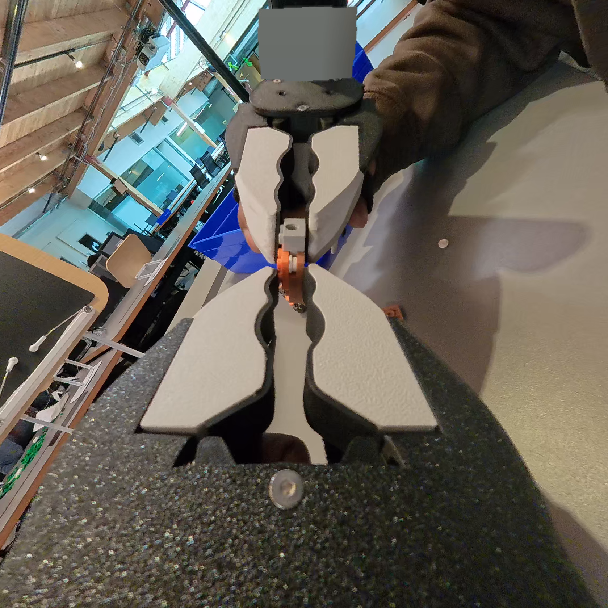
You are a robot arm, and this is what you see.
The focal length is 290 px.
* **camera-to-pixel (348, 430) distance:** 7 centimeters.
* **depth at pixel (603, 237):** 18 centimeters.
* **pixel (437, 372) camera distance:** 8 centimeters.
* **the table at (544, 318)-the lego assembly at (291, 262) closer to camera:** The lego assembly.
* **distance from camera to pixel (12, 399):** 38 centimeters.
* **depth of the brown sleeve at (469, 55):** 27 centimeters.
